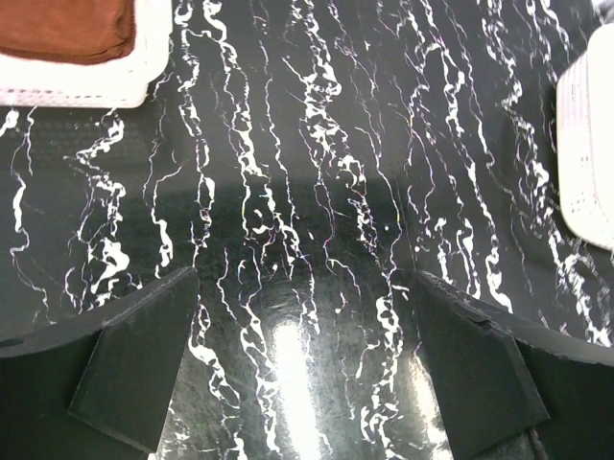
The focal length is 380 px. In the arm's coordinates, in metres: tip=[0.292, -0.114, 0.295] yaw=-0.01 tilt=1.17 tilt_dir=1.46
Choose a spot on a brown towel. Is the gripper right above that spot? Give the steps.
Brown towel: at (60, 31)
Going straight down, the gripper lands at: (241, 322)
Error right in the image ~ -0.220 m
Error up in the image ~ 0.302 m
Image right, in the arm's axes = (cos(yaw), sin(yaw)) = (cos(-0.01), sin(-0.01)) = (1.000, -0.010)
Image up, in the arm's axes = (-sin(yaw), cos(yaw)) = (0.010, 1.000)
Move = error right * image right + error up * image up = -0.220 * (1.000, -0.010) + 0.302 * (0.010, 1.000) = (-0.217, 0.304) m
New position = tip + move = (0.292, -0.114) + (-0.217, 0.304) = (0.075, 0.190) m
Length of the move = sqrt((-0.217)**2 + 0.304**2) = 0.374 m
Lined up (within 0.02 m)? 0.374 >= 0.02, so no
